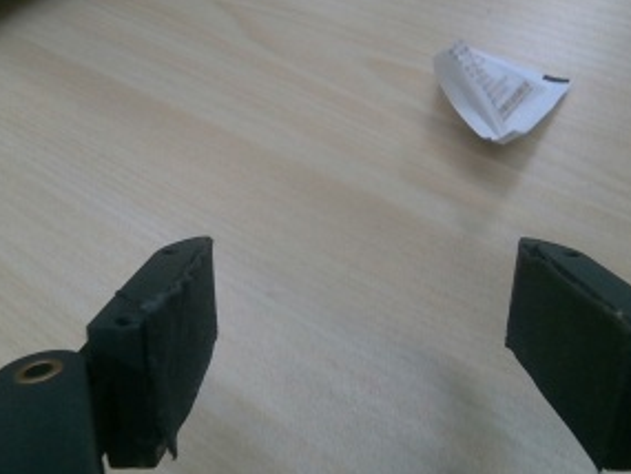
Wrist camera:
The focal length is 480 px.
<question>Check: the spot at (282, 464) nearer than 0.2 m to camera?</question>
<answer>yes</answer>
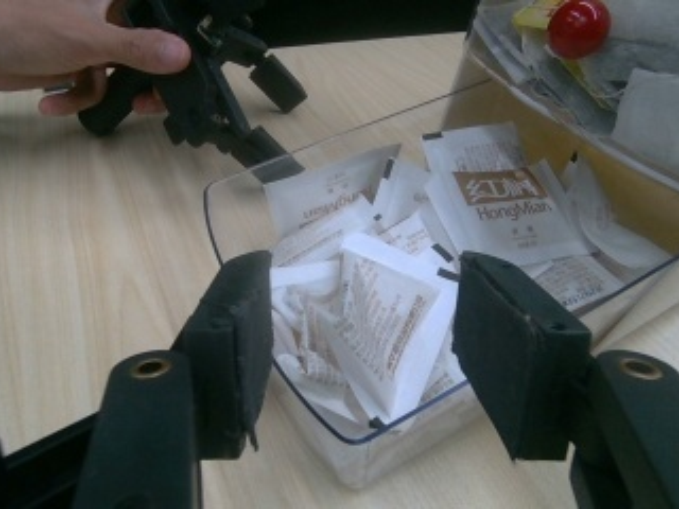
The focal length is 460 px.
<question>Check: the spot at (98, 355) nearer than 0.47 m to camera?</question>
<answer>yes</answer>
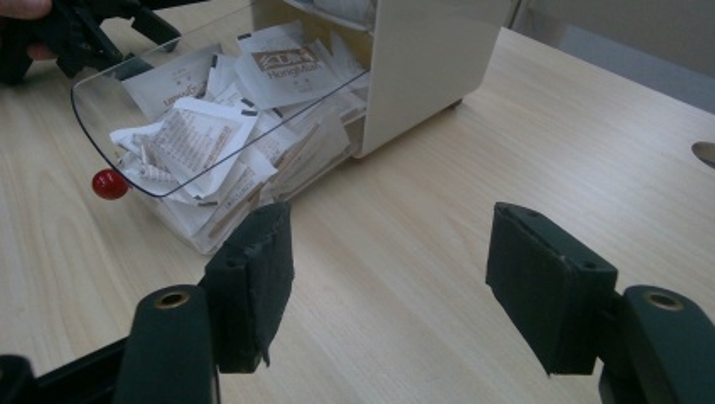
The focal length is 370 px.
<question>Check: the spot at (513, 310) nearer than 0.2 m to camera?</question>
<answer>yes</answer>
